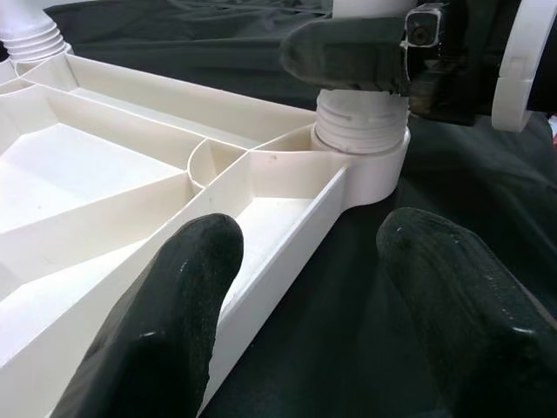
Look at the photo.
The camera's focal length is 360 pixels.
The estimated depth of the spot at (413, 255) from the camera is eighty millimetres.
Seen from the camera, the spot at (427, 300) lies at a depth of seventy-three millimetres.
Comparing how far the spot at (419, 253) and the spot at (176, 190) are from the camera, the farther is the spot at (176, 190).
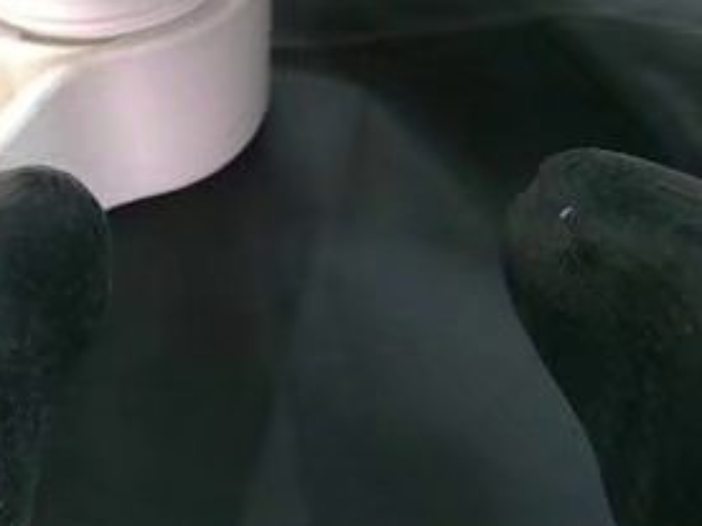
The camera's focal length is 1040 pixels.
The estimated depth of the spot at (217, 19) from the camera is one hundred fifty-seven millimetres.
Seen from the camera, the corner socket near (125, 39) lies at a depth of one hundred fifty millimetres.
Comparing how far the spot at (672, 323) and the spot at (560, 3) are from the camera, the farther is the spot at (560, 3).
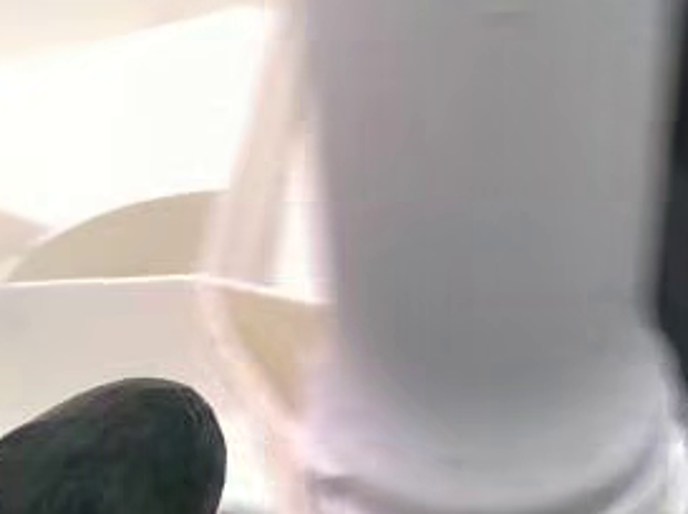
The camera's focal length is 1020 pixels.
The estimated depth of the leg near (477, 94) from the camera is eighty-five millimetres.
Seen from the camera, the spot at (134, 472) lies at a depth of eighty-one millimetres.
